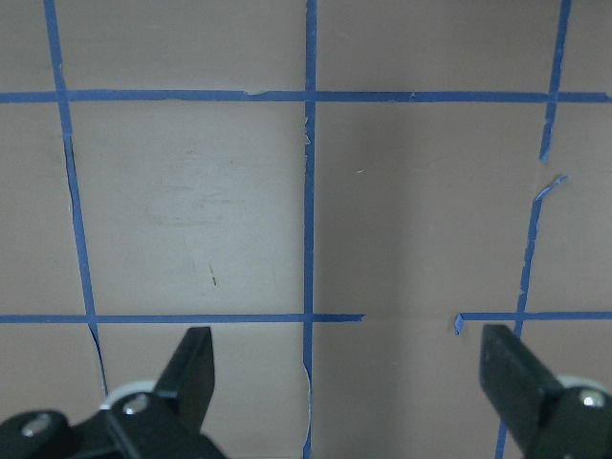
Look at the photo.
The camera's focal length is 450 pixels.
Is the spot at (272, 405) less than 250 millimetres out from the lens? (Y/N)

N

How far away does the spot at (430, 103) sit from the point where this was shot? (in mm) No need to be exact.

About 437 millimetres from the camera.

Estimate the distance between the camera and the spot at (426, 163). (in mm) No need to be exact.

That's 454 millimetres.

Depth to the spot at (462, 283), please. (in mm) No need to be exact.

Looks like 491 millimetres.

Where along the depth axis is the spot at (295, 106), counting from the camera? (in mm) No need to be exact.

I'd estimate 434 millimetres.

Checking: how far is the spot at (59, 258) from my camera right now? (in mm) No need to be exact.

Roughly 470 millimetres from the viewpoint.

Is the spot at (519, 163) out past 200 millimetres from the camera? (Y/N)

Y

